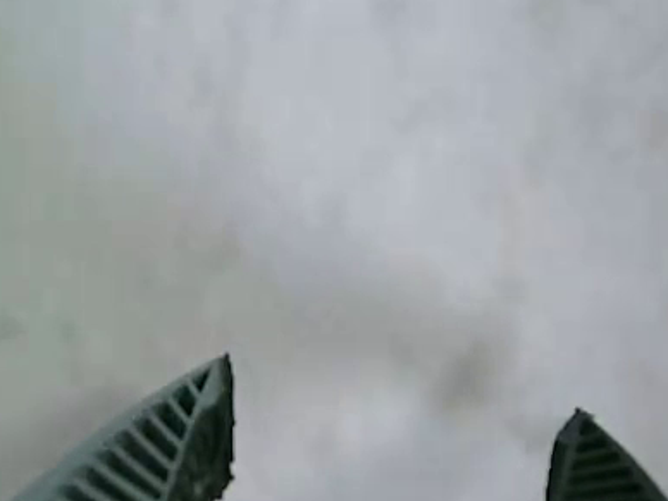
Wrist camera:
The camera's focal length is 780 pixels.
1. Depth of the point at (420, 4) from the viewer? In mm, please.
140 mm
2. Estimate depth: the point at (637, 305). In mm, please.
141 mm
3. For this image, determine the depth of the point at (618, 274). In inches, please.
5.5 in
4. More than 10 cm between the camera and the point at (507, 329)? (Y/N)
Y
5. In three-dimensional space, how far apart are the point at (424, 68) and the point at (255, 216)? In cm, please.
4.0 cm
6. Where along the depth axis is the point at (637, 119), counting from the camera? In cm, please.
13.9 cm
